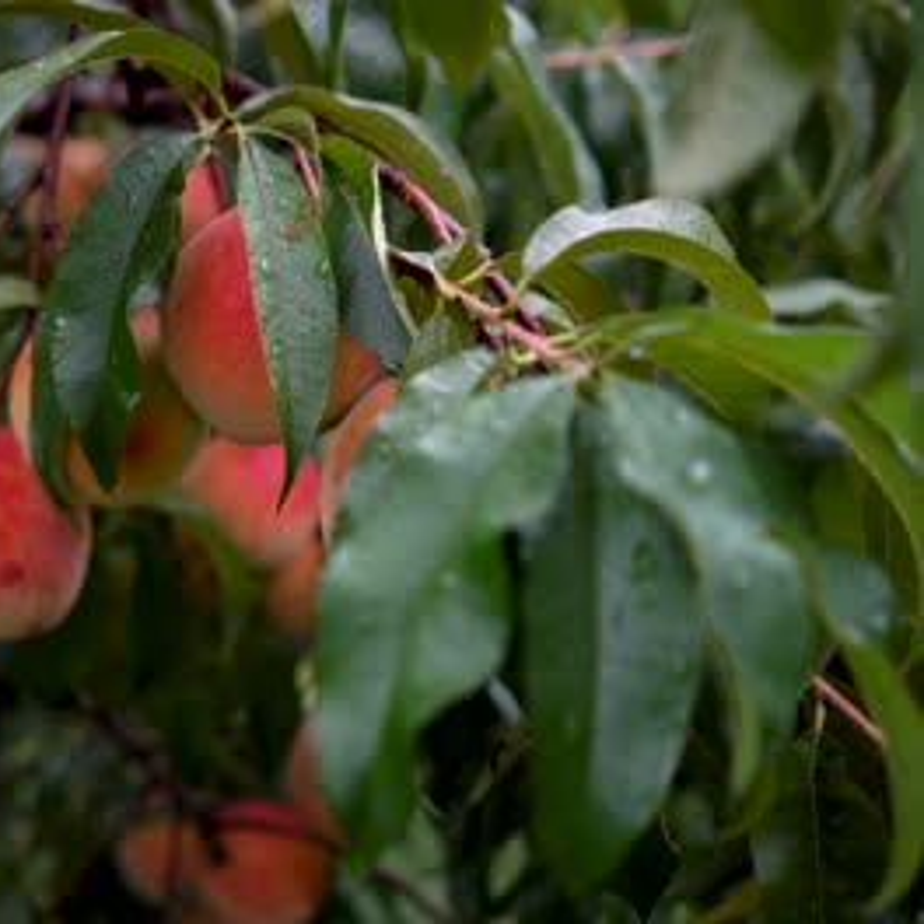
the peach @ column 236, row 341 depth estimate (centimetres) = 86.7
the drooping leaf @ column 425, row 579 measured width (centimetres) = 4.3
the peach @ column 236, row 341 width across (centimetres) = 6.6
